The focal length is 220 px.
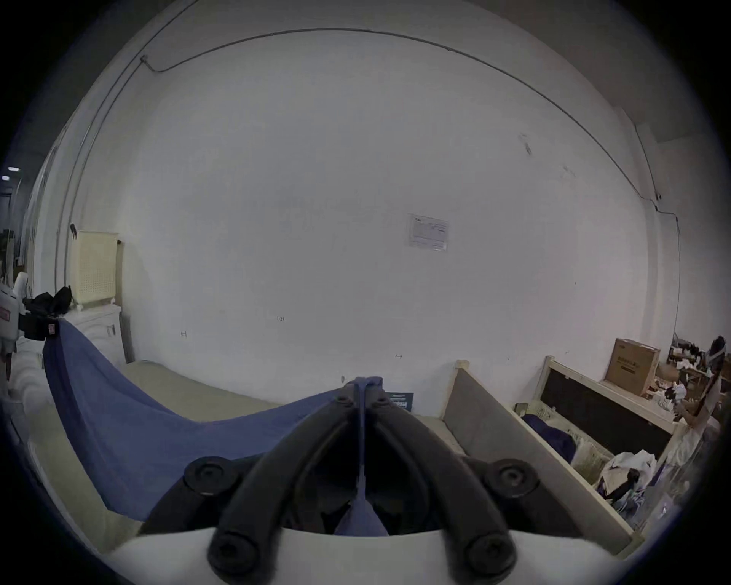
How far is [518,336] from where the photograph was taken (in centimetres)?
113.1

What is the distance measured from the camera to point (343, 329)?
1038mm

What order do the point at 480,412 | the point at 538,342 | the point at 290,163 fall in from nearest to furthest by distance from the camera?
the point at 480,412 < the point at 290,163 < the point at 538,342

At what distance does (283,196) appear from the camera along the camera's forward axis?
3.107ft

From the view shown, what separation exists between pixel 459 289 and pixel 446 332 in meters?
0.23

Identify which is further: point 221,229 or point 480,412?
point 221,229

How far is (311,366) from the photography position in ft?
3.41

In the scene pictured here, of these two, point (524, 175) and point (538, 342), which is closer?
point (524, 175)

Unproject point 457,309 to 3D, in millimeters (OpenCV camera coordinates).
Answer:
(483, 85, 1076)

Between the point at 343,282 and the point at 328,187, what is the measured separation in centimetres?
47.5

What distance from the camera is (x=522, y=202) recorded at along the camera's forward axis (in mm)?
1053

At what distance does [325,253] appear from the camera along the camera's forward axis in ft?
3.27

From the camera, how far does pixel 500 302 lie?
1096 mm

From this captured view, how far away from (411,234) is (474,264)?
382 millimetres

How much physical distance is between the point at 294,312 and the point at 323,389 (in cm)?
43.2

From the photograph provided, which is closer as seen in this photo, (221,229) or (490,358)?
(221,229)

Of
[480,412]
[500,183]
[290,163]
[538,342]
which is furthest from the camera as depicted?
[538,342]

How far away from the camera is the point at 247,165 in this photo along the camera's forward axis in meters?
0.90

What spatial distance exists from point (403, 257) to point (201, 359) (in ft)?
4.13

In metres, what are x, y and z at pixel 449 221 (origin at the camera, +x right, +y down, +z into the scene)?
(0.432, -0.372, 1.029)

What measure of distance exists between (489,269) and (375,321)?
694mm

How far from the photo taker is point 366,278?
1024 millimetres

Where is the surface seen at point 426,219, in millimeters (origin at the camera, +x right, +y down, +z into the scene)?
(308, -370, 1020)
